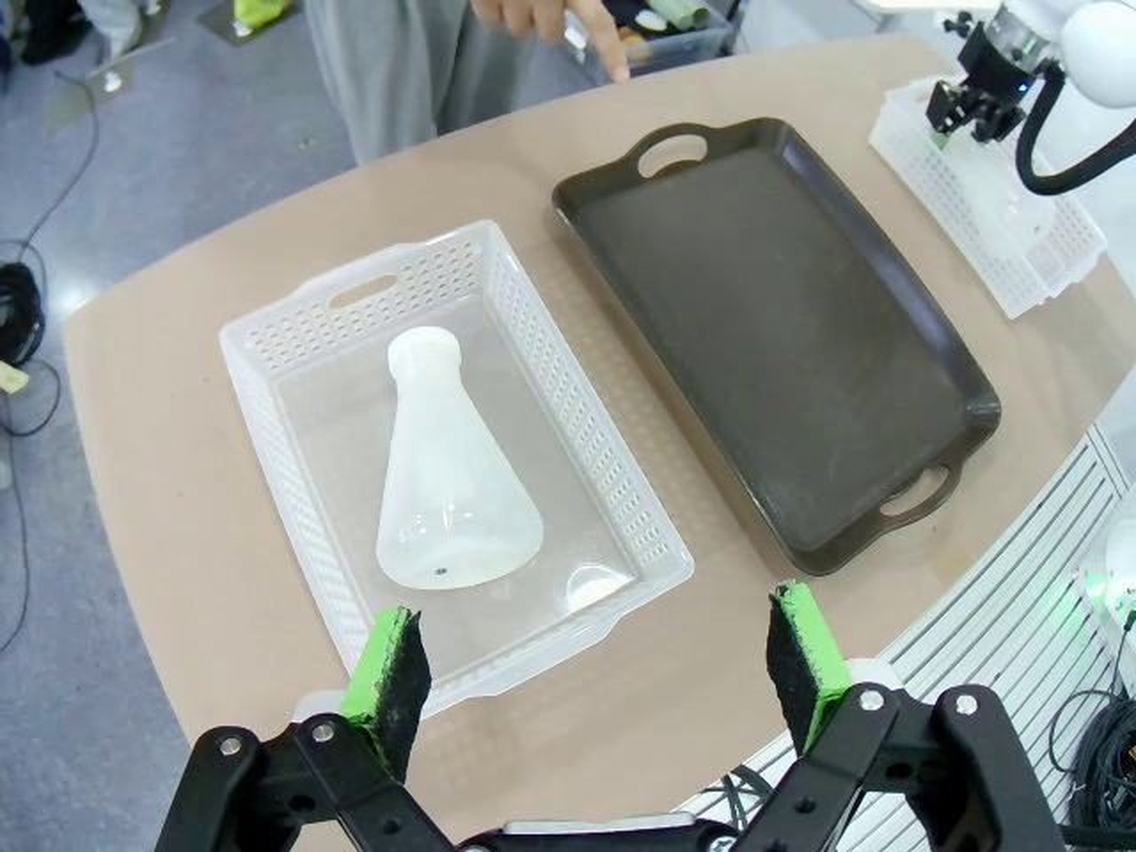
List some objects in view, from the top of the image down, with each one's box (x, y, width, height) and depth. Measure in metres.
1. white plastic basket: [870, 78, 236, 240], 0.621 m
2. brown serving tray: [554, 119, 447, 456], 0.523 m
3. white plastic basket: [220, 222, 472, 492], 0.467 m
4. white plastic flask: [376, 327, 167, 262], 0.356 m

